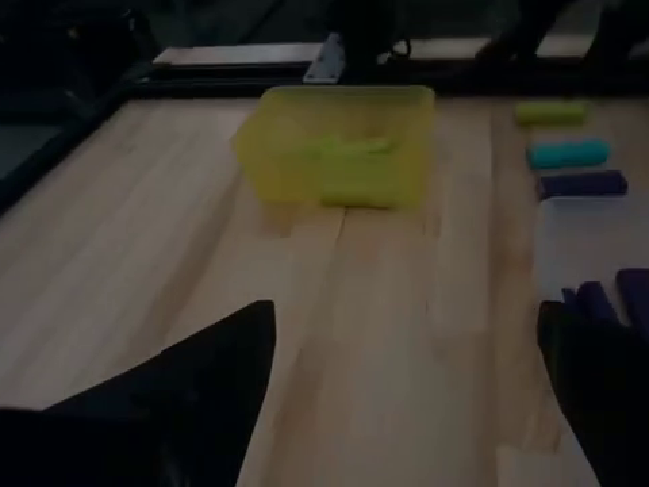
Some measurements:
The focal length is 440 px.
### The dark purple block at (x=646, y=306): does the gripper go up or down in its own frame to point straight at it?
down

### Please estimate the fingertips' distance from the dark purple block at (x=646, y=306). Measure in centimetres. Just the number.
26.5

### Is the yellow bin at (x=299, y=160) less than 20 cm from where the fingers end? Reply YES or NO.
NO

